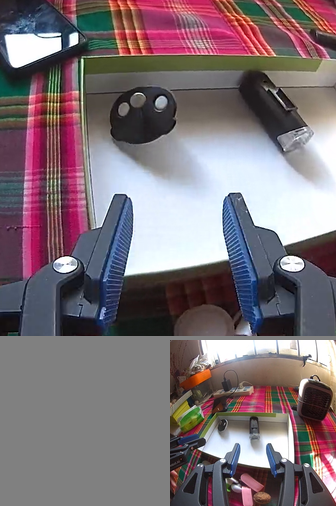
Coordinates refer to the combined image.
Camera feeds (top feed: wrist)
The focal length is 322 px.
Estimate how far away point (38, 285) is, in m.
0.07
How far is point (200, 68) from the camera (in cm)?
24.1
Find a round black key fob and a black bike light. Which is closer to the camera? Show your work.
Round black key fob: pixel (144, 111), depth: about 20.3 cm
Black bike light: pixel (275, 117), depth: about 23.0 cm
Compare the depths: 20.3 < 23.0
Closer: round black key fob
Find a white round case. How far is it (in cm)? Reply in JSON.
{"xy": [203, 331], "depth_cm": 12.9}
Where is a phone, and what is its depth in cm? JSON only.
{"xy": [28, 30], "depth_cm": 26.3}
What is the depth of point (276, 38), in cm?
34.1
